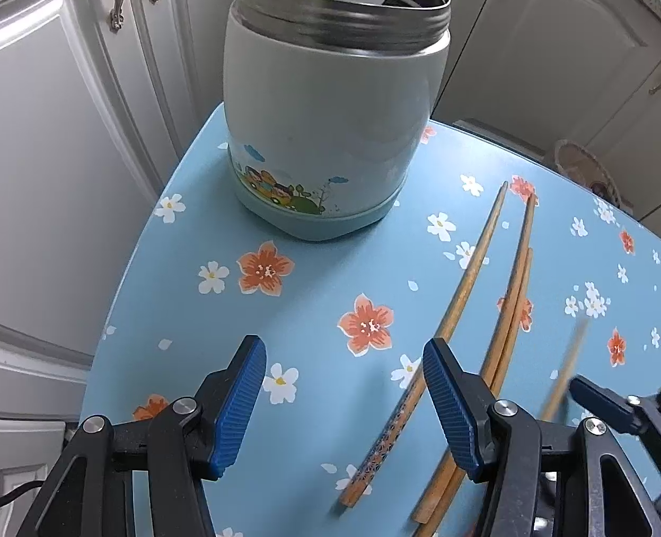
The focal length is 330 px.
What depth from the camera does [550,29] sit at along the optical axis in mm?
442

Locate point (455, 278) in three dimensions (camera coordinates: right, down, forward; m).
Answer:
(0.075, 0.006, 0.186)

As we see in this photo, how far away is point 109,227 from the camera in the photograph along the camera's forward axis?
354mm

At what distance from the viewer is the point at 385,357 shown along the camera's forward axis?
16.5cm

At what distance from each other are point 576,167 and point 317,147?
94.8cm

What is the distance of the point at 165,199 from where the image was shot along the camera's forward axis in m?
0.185

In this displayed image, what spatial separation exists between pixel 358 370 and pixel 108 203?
1.200ft

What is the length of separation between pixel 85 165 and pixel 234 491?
343 millimetres

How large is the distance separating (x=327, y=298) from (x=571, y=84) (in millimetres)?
834

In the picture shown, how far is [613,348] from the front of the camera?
0.182 metres

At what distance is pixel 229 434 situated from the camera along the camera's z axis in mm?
77

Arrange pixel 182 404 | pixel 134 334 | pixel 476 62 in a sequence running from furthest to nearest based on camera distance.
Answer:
1. pixel 476 62
2. pixel 134 334
3. pixel 182 404

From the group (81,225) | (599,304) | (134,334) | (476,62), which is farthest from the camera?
(476,62)

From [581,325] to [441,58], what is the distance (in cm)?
20.6

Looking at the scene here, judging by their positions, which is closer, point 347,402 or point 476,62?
point 347,402

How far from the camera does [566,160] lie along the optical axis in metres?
0.692

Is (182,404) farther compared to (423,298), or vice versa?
(423,298)

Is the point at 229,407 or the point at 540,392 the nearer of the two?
the point at 229,407

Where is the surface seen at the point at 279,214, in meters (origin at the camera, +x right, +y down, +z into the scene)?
(-0.026, -0.027, 0.163)

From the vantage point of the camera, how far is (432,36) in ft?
0.289

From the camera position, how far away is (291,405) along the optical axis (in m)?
0.150

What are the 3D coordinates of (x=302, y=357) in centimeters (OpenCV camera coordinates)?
(-1.4, 4.5, 16.0)

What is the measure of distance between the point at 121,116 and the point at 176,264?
279 millimetres
